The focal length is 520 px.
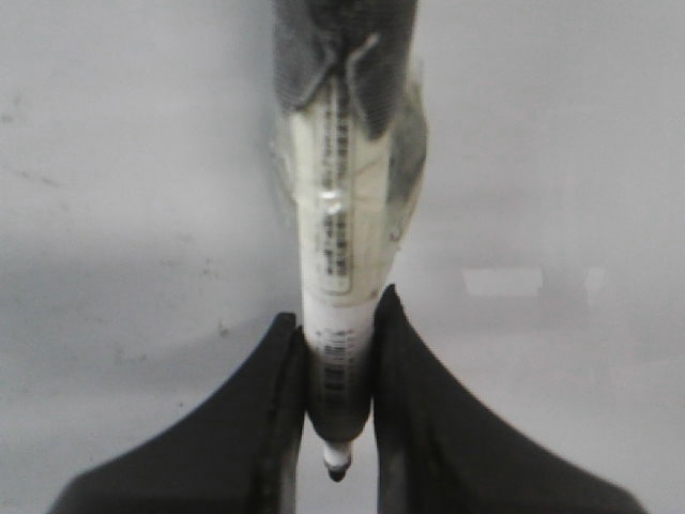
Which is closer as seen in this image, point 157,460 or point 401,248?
point 157,460

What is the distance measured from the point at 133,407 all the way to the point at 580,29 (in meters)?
0.133

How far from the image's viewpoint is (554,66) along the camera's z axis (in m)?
0.098

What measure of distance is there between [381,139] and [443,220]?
0.041 meters

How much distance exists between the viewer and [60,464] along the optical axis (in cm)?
14.5

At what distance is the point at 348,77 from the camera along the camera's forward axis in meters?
0.070

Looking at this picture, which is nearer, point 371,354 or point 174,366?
point 371,354

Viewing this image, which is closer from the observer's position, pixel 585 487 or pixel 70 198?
pixel 585 487

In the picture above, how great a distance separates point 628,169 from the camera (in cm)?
11.0

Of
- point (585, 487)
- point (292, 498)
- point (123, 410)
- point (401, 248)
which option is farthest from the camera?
point (123, 410)

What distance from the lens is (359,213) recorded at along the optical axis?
0.273 feet

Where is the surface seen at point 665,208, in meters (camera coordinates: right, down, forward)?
(0.070, -0.005, 0.115)

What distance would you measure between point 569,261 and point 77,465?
0.140 metres

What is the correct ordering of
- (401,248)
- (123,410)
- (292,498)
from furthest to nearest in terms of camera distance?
1. (123,410)
2. (401,248)
3. (292,498)

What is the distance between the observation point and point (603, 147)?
10.7cm

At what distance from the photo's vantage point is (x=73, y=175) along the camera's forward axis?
0.338ft

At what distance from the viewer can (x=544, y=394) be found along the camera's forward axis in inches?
5.63

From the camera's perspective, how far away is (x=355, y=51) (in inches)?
2.67

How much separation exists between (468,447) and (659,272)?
0.268 feet

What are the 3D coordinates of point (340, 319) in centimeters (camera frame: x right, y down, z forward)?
(0.0, 1.6, 9.5)

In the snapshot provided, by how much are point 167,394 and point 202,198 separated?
5.8 centimetres

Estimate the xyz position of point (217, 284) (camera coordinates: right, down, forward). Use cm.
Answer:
(-2.8, 1.2, 11.8)

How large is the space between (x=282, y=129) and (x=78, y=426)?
0.344 ft
